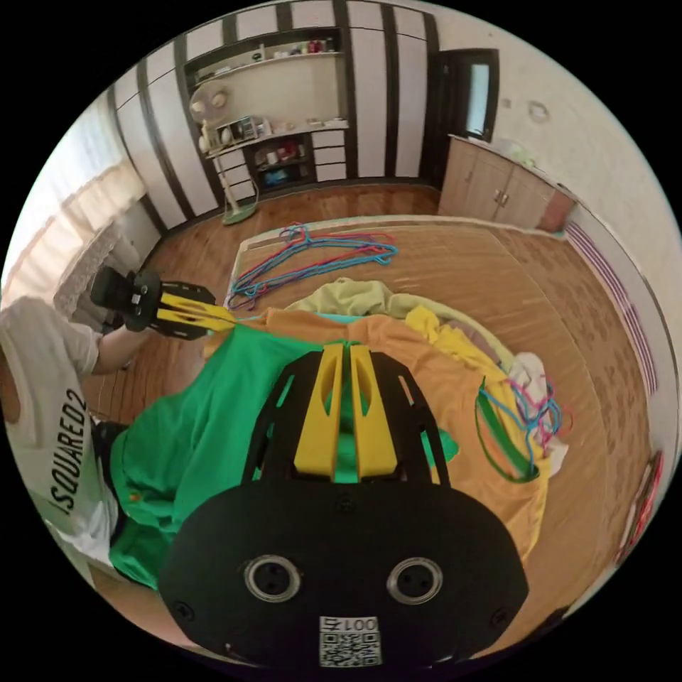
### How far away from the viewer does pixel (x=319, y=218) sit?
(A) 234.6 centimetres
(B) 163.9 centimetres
(B) 163.9 centimetres

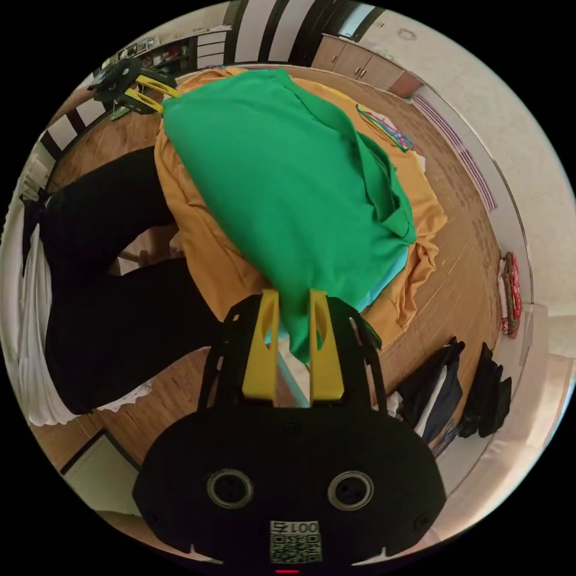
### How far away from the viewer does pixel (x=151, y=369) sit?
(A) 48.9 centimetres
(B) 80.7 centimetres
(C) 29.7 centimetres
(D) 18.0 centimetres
(D) 18.0 centimetres

